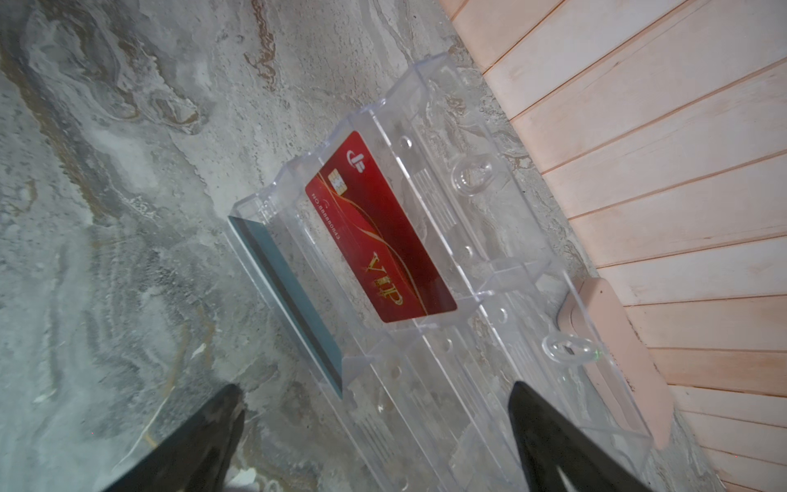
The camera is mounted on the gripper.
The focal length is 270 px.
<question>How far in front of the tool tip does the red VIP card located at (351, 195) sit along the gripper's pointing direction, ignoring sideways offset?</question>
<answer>Still 64 millimetres.</answer>
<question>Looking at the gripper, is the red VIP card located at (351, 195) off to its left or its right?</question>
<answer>From what I can see, left.</answer>
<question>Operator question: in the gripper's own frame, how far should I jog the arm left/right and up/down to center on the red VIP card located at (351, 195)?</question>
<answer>Move 14 millimetres to the left and 48 millimetres up.</answer>
